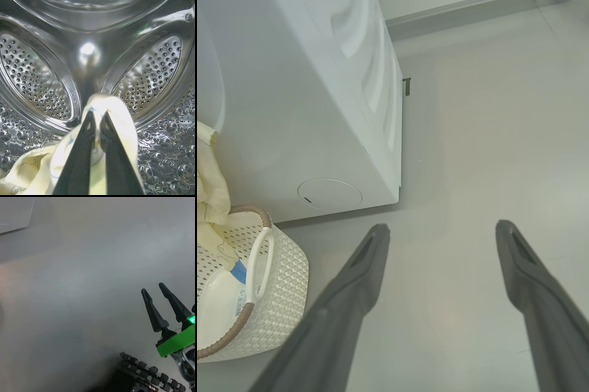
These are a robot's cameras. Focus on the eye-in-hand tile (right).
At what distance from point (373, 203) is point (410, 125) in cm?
24.3

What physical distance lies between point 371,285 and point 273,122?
33.9cm

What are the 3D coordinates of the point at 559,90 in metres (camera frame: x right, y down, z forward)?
(0.390, -0.252, 0.574)

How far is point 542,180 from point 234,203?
569mm

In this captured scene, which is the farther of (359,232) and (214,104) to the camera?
(359,232)

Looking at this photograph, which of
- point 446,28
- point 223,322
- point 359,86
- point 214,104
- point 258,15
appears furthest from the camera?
point 446,28

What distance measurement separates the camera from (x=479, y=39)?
0.769 meters

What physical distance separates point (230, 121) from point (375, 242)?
35.4cm

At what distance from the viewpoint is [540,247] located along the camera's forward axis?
1.350ft

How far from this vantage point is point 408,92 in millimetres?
731

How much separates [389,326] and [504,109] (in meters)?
0.515

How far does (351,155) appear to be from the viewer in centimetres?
41.6

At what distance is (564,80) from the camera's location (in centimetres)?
58.5

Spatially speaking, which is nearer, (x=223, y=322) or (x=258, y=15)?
(x=258, y=15)

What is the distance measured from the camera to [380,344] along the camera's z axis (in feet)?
1.415

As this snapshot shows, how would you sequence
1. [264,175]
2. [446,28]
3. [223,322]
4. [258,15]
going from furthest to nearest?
[446,28] > [223,322] > [264,175] > [258,15]

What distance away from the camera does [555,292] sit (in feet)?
0.215

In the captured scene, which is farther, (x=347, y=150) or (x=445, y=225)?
(x=445, y=225)

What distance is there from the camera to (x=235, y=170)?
1.496ft

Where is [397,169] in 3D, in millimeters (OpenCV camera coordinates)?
(11, -53, 540)

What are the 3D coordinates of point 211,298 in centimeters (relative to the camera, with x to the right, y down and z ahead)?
(-35.8, 20.5, 59.8)

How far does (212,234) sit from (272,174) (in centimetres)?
14.4

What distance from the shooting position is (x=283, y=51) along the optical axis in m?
0.288
